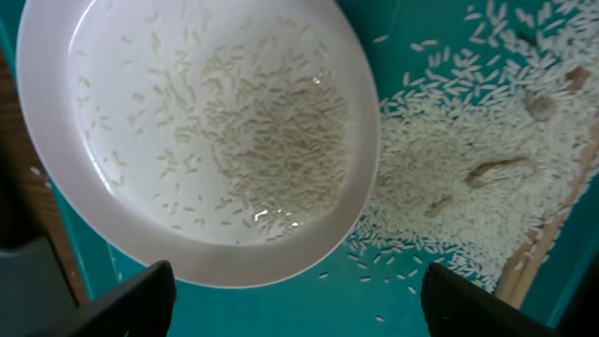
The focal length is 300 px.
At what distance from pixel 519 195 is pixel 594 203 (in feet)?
0.102

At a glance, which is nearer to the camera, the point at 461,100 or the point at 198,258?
the point at 461,100

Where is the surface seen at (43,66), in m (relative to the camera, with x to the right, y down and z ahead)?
(-0.130, -0.051, 0.154)

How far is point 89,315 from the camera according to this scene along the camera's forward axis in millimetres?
61

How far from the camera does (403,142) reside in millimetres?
151

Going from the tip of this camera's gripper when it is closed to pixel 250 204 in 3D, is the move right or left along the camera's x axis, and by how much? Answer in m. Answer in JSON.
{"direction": "left", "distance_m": 0.027}

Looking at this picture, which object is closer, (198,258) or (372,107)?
(372,107)

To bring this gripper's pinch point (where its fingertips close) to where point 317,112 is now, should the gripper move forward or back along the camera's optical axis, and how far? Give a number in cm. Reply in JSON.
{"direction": "forward", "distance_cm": 5.6}

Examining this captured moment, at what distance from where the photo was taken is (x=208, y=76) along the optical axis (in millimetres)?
152

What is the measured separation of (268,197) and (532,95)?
5.43 inches

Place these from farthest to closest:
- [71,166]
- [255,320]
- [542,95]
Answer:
[255,320] → [71,166] → [542,95]

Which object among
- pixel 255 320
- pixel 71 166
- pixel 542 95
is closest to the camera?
pixel 542 95

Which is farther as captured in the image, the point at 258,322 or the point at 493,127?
the point at 258,322

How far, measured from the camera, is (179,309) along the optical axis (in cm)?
23.4

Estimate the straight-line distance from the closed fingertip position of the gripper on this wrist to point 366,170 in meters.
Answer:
0.074

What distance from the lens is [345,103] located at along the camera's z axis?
144mm

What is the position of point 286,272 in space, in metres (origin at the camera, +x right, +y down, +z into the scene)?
(-0.006, 0.061, 0.176)

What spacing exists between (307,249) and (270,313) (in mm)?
77

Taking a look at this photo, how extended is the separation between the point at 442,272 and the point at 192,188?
14.4cm

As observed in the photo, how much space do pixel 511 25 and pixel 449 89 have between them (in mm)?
33

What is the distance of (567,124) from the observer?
0.135 meters

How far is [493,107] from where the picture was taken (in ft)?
0.456

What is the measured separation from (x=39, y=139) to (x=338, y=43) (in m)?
0.169

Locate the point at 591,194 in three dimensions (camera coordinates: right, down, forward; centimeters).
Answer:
(13.9, 1.3, 14.2)

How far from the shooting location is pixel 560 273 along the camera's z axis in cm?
15.9

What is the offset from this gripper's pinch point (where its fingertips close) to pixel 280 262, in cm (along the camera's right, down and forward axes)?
(-1.0, 2.3, 8.8)

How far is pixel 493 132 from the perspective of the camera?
0.142 metres
